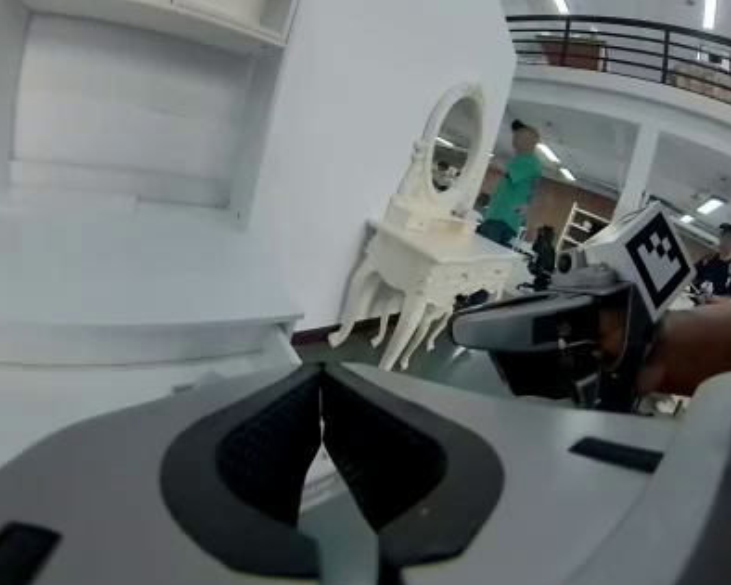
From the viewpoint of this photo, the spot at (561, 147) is 431.5 cm away.
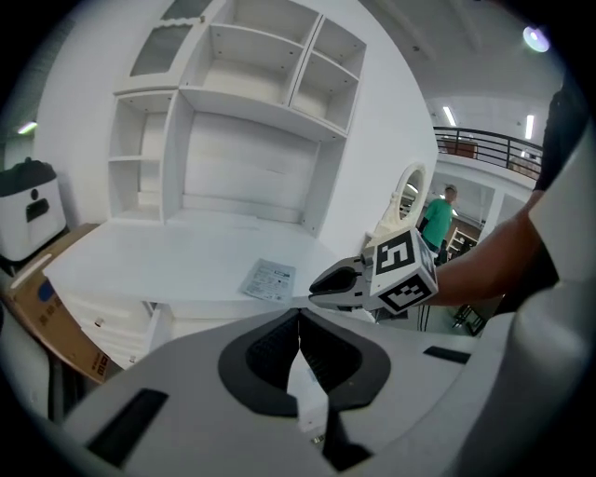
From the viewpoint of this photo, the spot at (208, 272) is 30.2 cm away.
